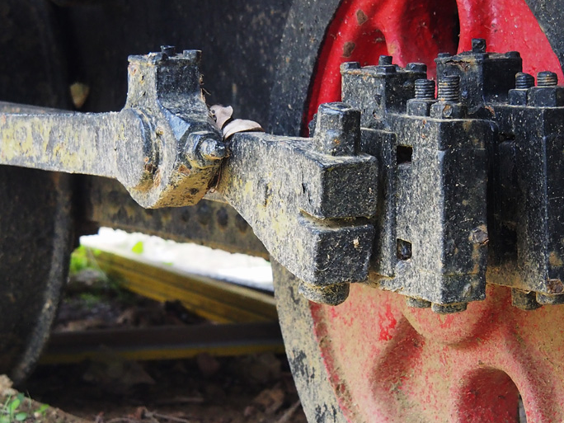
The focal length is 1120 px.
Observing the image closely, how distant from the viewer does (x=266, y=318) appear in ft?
13.6

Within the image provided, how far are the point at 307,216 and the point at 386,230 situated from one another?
107 mm

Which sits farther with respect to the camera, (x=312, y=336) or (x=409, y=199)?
(x=312, y=336)

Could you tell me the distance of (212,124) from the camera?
172 centimetres

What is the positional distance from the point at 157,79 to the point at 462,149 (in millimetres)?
551

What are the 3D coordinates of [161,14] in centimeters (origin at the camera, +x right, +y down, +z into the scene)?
(-28, -45, 257)

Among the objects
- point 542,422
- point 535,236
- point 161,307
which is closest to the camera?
point 535,236

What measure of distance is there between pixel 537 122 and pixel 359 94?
27 cm

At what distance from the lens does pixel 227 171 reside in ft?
5.63

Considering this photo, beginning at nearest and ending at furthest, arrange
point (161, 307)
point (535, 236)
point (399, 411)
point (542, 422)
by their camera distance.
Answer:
point (535, 236) → point (542, 422) → point (399, 411) → point (161, 307)

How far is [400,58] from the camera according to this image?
6.09ft

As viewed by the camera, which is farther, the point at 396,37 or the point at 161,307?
the point at 161,307

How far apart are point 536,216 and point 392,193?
0.19m

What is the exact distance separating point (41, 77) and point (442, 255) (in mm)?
1733

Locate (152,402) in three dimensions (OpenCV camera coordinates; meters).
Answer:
(-0.40, 0.59, 3.46)

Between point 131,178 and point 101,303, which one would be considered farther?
point 101,303

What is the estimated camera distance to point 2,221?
2847mm

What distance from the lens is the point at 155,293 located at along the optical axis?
468 cm

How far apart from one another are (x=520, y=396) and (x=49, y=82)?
5.10ft

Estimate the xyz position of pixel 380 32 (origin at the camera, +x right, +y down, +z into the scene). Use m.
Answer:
(0.17, -0.31, 1.96)

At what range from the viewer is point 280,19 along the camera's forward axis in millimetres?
2245

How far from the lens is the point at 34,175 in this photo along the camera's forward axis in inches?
113

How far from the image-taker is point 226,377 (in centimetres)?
375
